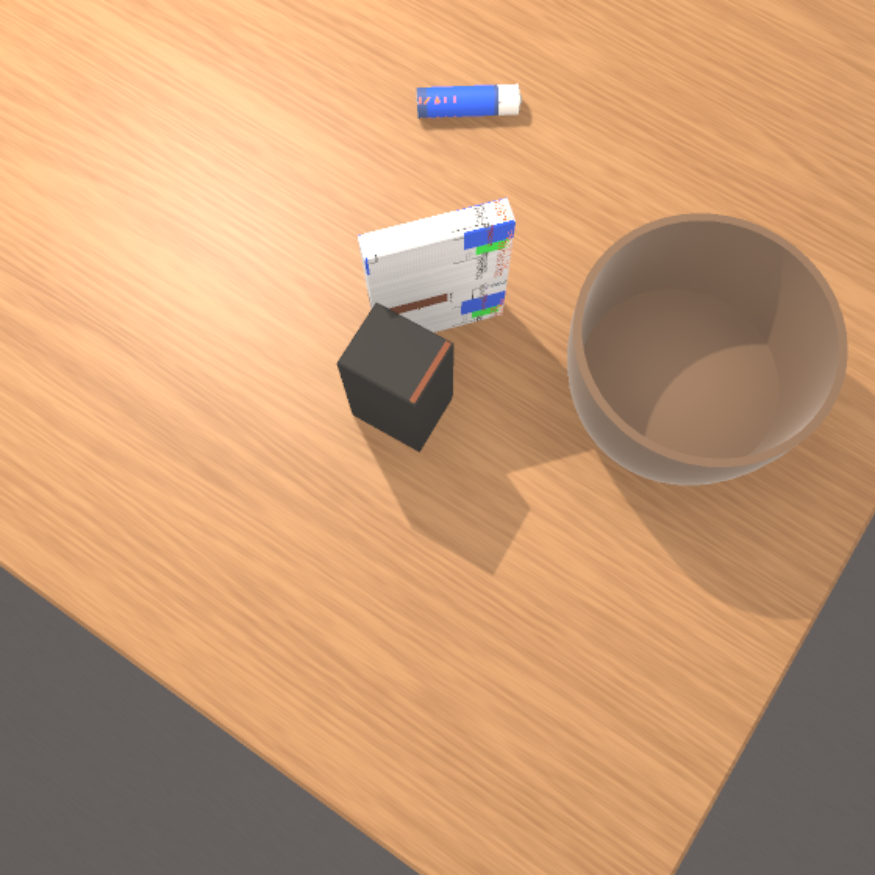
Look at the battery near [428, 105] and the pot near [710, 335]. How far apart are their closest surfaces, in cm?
approx. 10.5 cm

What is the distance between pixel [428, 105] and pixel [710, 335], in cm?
approx. 17.4 cm

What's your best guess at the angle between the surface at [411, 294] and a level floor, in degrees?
approx. 90°

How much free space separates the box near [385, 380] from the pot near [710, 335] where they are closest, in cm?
approx. 4.7 cm

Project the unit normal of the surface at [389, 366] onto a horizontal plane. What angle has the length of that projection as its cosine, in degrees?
approx. 90°

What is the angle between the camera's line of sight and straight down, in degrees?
approx. 16°

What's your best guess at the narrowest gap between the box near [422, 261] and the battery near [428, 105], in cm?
approx. 9.4 cm

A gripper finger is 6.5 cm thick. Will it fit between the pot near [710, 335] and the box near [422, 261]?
nope

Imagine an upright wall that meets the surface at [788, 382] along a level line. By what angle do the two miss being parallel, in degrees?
approx. 12°

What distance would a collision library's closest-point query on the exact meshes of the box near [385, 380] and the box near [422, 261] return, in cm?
approx. 0.8 cm

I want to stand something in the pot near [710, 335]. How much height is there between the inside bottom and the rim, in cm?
approx. 5.3 cm

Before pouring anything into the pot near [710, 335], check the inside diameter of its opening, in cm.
approx. 10.1 cm

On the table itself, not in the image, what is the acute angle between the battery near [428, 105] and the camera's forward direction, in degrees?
approx. 89°

